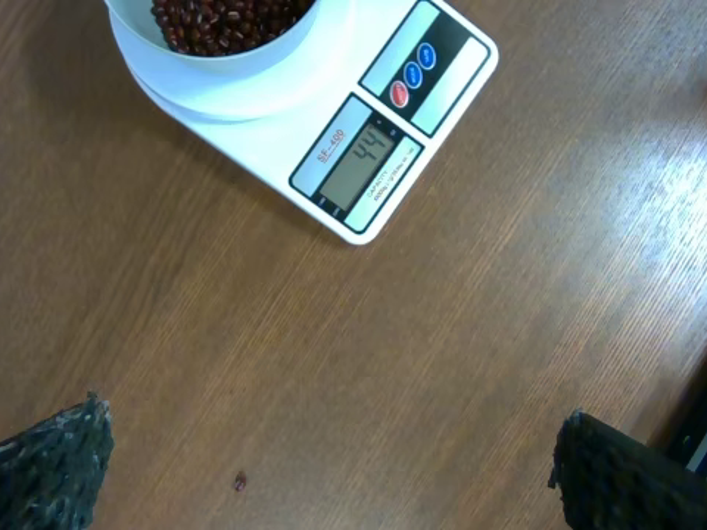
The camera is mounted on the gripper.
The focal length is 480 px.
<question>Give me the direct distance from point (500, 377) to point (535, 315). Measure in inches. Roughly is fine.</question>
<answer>2in</answer>
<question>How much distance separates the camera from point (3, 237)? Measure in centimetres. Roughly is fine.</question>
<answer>31cm</answer>
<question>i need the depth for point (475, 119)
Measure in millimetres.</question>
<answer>311mm</answer>
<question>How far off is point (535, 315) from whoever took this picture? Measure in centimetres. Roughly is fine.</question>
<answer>31cm</answer>
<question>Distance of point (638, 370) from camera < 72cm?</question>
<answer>yes</answer>
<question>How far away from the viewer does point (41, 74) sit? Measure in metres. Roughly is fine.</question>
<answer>0.31m</answer>
